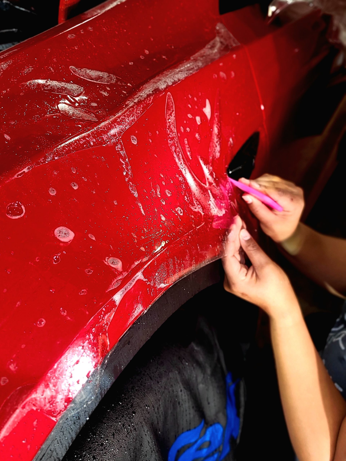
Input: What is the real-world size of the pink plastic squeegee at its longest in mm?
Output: 100 mm
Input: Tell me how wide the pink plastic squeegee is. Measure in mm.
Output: 10 mm
